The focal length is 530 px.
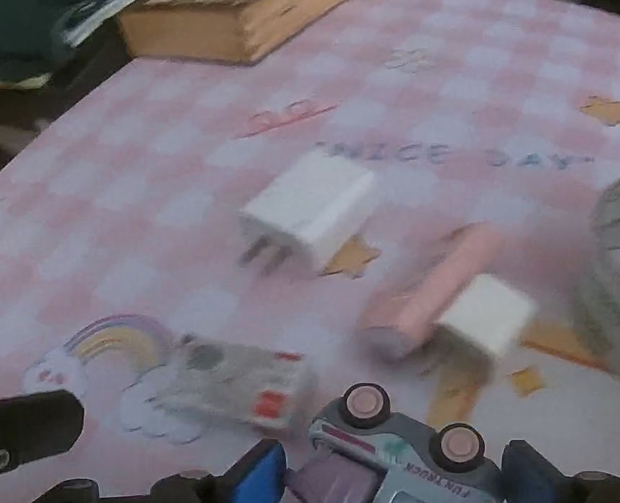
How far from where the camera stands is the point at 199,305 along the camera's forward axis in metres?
0.242

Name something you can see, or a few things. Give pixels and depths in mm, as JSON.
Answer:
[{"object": "grey-blue toy truck", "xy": [409, 492], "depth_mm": 118}, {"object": "small white plug", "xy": [485, 320], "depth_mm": 182}, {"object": "white charger", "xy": [309, 212], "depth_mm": 231}, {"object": "pink stick", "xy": [431, 284], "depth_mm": 199}, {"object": "small printed box", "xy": [237, 384], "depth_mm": 193}]

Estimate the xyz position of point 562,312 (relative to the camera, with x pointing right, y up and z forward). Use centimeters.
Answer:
(10.5, -2.4, 20.6)

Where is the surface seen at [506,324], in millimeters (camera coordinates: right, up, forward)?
(69, -25, 180)

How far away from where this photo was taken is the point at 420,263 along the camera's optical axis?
0.219 meters

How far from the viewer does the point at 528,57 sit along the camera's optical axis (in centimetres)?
35.2

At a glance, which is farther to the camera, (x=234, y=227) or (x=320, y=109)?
(x=320, y=109)

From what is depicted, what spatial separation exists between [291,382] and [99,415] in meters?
0.090

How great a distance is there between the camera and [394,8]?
1.423ft

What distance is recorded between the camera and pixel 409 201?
0.264 meters

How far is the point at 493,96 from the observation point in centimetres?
32.0

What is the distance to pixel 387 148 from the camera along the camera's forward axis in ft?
0.972

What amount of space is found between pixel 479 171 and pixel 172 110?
21.9cm

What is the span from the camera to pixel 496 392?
0.616ft

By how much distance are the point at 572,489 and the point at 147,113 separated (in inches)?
14.41

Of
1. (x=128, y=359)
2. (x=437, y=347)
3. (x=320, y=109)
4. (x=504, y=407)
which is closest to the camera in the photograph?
(x=504, y=407)

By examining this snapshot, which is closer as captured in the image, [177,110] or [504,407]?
[504,407]

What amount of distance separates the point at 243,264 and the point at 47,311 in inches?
4.34
